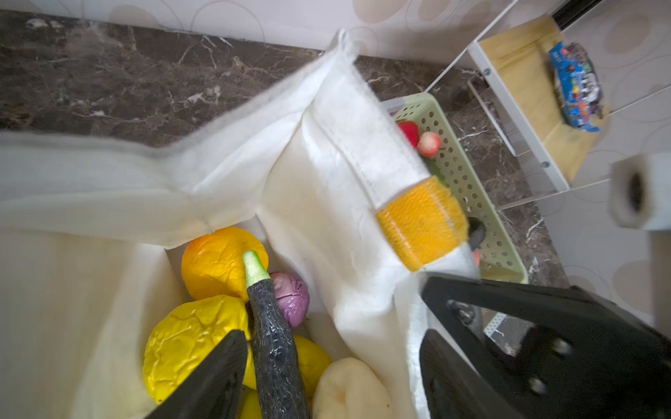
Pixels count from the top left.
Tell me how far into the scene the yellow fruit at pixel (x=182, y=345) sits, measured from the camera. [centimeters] The yellow fruit at pixel (x=182, y=345) sits about 14.9 cm away.
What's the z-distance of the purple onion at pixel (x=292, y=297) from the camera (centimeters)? About 21.9 cm from the camera.
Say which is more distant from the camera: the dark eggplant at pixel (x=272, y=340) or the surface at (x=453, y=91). The more distant is the surface at (x=453, y=91).
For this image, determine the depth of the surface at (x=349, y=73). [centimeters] It's about 9.9 cm away.
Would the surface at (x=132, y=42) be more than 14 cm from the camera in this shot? yep
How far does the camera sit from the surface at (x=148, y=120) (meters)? Somewhere near 0.269 m.
